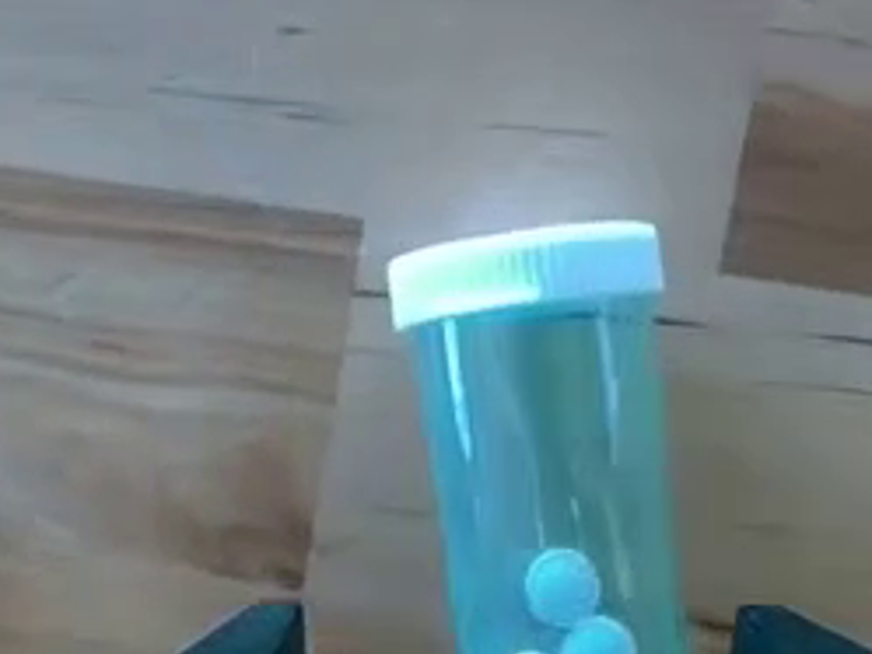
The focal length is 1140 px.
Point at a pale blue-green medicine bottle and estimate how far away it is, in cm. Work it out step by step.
Position in the image: (516, 306)
Edge pixels: (445, 571), (672, 554)
Size in pixels = √((672 − 445)² + (571 − 554)²) = 228 px
Real size ≈ 2.3 cm
Depth = focal length × real size / size in pixels = 1140 × 2.3 / 228 = 11.5 cm
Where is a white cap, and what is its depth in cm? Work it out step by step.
Position in the image: (572, 260)
Edge pixels: (388, 291), (655, 251)
Size in pixels = √((655 − 388)² + (291 − 251)²) = 270 px
Real size ≈ 2.6 cm
Depth = focal length × real size / size in pixels = 1140 × 2.6 / 270 = 11.0 cm
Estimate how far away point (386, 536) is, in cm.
13.5
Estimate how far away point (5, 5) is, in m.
0.141
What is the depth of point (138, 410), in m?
0.140
